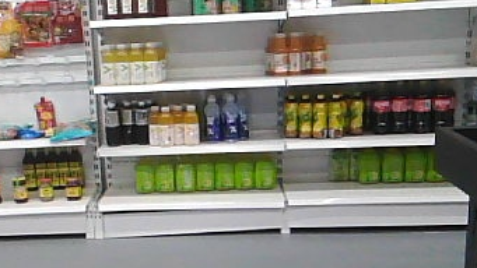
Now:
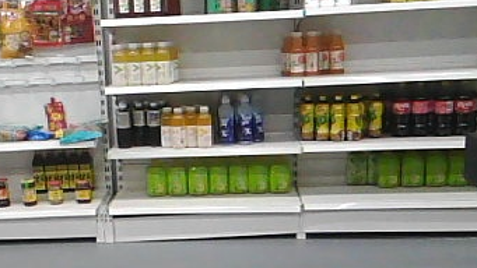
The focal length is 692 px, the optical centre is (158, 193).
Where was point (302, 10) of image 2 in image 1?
[286, 11]
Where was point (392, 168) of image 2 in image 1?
[373, 164]
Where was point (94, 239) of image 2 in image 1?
[84, 235]
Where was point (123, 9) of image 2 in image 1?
[112, 10]
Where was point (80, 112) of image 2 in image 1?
[69, 111]
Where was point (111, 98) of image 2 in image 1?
[100, 97]
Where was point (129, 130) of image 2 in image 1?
[117, 128]
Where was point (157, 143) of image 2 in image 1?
[145, 141]
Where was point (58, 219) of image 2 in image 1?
[48, 216]
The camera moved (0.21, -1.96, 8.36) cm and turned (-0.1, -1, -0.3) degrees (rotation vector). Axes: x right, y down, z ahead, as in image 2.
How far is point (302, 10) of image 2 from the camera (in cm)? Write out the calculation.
In image 1: (286, 11)
Lens distortion: small
Corrected for the turn = (286, 11) rotated by (0.1, 1, 0.3) degrees = (300, 10)
Disparity in x = 300 - 302 = -2 px, too small to triangulate
Depth ≈ 294.4 cm
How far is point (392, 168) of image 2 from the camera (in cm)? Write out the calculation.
In image 1: (373, 164)
Lens distortion: small
Corrected for the turn = (373, 164) rotated by (0.1, 1, 0.3) degrees = (386, 164)
Disparity in x = 386 - 392 = -6 px, too small to triangulate
Depth ≈ 321.0 cm
